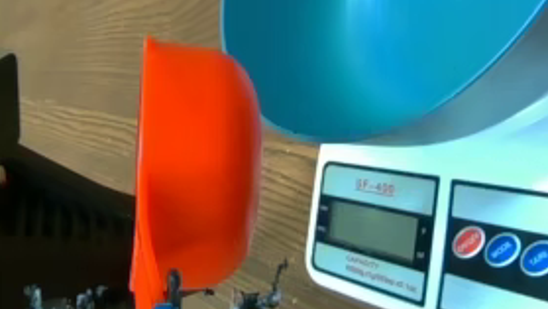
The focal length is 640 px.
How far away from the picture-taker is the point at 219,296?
40.8 centimetres

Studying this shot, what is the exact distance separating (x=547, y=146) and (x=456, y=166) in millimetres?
38

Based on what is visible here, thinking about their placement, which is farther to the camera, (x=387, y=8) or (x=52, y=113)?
(x=52, y=113)

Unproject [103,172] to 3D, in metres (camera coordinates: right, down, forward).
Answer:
(-0.153, 0.016, 0.557)

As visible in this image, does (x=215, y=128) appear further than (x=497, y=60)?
No

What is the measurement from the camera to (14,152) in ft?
0.56

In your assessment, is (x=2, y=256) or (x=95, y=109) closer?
(x=2, y=256)

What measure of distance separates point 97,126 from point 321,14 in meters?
0.33

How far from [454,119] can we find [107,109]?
41.9 cm

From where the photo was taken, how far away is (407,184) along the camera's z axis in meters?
0.30

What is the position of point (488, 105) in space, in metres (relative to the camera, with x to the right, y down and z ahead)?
(0.068, -0.017, 0.222)

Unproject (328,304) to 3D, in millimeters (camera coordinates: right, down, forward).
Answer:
(26, 77, 348)

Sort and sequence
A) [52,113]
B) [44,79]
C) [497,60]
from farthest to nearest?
[44,79]
[52,113]
[497,60]

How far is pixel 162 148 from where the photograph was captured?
0.447 ft

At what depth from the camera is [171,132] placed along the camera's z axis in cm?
13.8

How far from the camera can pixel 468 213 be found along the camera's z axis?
28.1cm

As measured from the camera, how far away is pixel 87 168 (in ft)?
1.91

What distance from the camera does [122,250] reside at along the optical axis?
16.0 cm

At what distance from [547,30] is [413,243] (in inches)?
5.02

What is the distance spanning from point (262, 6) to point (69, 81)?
0.41m

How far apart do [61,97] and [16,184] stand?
526 mm

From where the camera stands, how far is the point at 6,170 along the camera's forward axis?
167 mm

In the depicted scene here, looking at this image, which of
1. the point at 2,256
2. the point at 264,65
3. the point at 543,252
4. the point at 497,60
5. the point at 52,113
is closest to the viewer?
the point at 2,256
